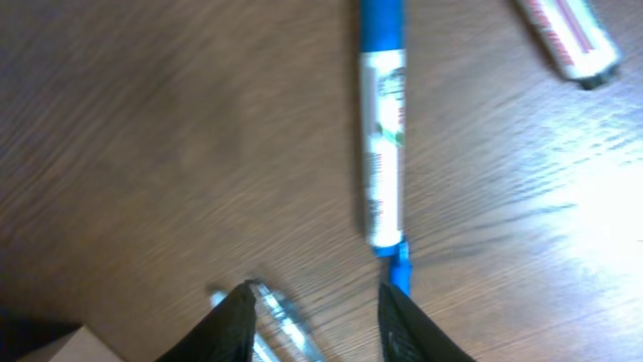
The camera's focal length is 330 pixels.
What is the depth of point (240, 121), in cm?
16.4
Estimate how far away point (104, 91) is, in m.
0.165
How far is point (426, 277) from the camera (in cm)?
19.0
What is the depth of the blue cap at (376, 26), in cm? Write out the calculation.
Actual span ≈ 1.7 cm
Endpoints: (361, 26), (403, 26)
Span in the image = 403 - 361 = 42 px
Distance = focal length · actual span / span in the image = 330 · 1.7 / 42 = 13.4 cm
